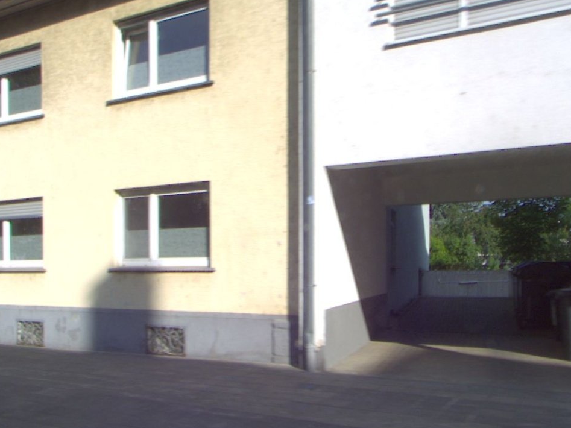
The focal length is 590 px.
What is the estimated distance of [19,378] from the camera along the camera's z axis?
7503mm

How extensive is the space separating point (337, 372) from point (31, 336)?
6.55 meters

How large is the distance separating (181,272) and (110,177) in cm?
216

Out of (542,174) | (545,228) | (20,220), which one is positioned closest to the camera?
(542,174)

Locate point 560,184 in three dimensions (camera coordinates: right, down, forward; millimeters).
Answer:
(5092, -512, 11384)

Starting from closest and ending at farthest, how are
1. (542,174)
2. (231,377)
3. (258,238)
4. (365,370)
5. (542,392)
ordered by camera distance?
1. (542,392)
2. (231,377)
3. (365,370)
4. (258,238)
5. (542,174)

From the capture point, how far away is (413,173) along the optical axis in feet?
40.0

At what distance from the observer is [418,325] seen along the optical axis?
14272mm

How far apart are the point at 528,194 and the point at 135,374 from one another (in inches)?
318

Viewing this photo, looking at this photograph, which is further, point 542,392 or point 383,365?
point 383,365

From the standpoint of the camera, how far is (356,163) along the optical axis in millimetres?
7738

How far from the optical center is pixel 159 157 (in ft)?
31.4

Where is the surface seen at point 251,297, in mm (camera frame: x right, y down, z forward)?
(-515, 1188, 8658)

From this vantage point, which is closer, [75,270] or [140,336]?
[140,336]

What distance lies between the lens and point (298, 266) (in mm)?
8354

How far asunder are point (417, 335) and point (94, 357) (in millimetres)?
6498

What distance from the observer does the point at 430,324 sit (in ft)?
47.7

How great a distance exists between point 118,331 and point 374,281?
500 cm

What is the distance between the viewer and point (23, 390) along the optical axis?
6779 mm

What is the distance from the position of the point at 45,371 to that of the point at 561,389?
21.7 ft

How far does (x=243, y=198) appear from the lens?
8819mm

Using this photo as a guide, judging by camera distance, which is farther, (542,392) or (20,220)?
(20,220)

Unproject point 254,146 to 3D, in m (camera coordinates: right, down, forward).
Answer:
(-0.46, -0.93, 8.77)
